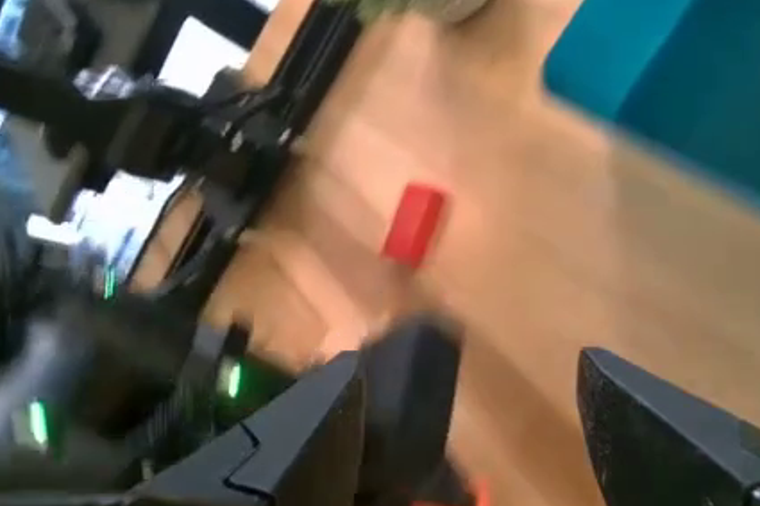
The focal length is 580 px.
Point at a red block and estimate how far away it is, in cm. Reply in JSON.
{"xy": [421, 202], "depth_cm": 41.8}
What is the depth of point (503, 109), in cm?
40.7
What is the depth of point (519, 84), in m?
0.40
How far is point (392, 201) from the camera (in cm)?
45.8
